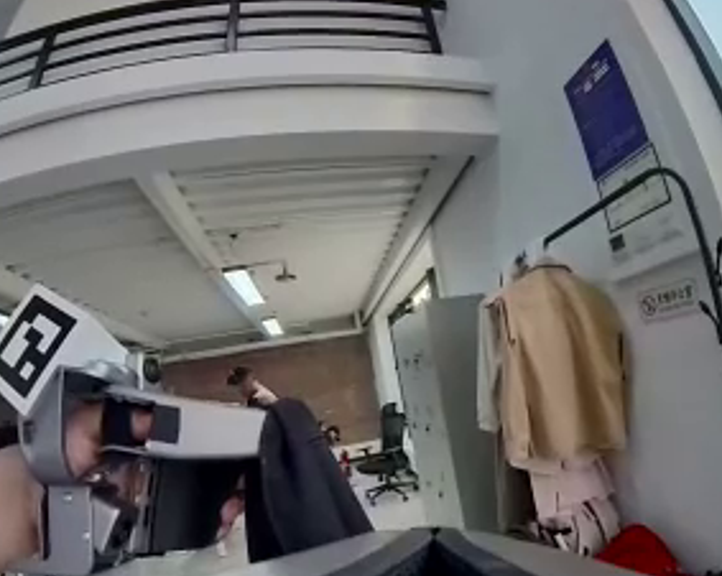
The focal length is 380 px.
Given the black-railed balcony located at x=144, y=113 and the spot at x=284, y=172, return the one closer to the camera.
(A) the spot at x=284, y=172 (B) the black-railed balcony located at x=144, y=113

B

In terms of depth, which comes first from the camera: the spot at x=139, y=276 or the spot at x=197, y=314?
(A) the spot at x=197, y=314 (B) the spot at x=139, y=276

B

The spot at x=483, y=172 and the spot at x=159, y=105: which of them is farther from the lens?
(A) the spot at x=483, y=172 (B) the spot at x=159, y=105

A

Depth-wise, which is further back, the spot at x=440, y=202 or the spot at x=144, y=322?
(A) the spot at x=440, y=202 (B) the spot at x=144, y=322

B

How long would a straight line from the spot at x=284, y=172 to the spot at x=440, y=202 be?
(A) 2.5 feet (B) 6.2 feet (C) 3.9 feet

C

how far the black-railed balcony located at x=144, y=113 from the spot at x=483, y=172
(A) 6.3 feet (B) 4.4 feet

A

